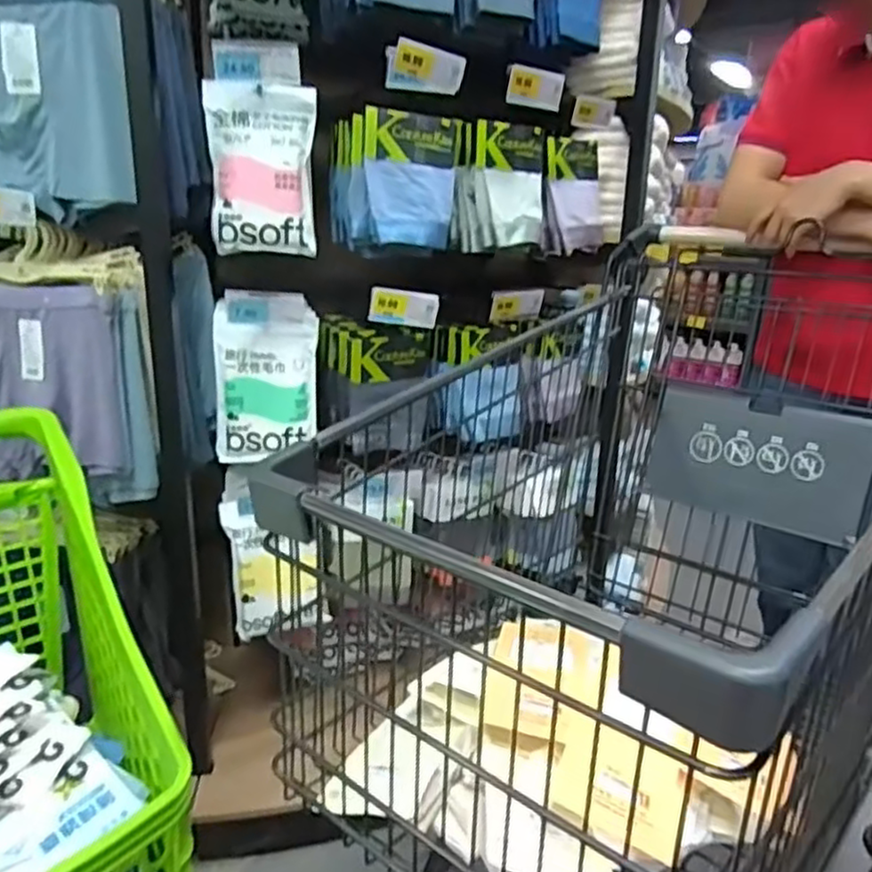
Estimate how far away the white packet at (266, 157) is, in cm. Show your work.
Edges: (259, 82), (258, 253)
Physical size ≈ 23.2 cm
Size in pixels = √((259 − 258)² + (253 − 82)²) = 171 px
Focal length ≈ 690 px
Distance = focal length × physical size ÷ size in pixels = 690 × 23.2 ÷ 171 = 93.6 cm
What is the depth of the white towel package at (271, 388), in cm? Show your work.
Edges: (256, 291), (256, 462)
Physical size ≈ 24.6 cm
Size in pixels = 462 − 291 = 171 px
Distance = focal length × physical size ÷ size in pixels = 690 × 24.6 ÷ 171 = 99.3 cm
